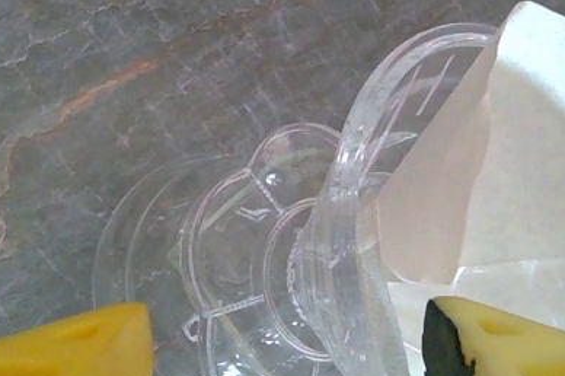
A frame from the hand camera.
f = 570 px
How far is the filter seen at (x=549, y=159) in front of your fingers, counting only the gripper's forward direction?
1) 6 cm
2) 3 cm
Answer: 1) 6 cm
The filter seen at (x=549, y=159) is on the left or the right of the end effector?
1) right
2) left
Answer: 1) right
